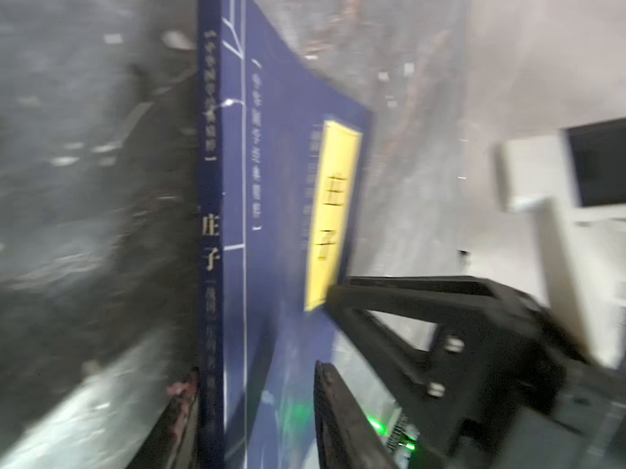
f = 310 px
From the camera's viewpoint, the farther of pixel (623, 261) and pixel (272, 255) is pixel (623, 261).
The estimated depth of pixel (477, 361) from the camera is 13.6 centimeters.
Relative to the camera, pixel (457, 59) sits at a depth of 35.0 centimeters.
